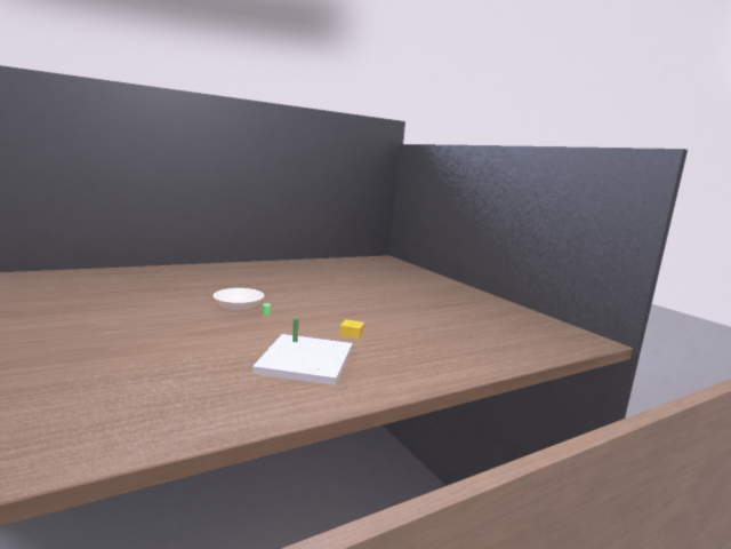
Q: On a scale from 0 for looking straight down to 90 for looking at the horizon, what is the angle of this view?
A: Around 76 deg
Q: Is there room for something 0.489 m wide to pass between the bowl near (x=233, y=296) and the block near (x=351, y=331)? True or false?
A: False
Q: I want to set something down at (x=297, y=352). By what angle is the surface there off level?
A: Around 0 deg
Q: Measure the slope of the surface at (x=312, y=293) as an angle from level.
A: Around 0 deg
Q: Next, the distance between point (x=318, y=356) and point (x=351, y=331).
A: Around 0.161 m
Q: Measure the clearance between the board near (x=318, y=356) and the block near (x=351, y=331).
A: Around 0.069 m
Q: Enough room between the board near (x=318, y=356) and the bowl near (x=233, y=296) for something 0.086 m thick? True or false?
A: True
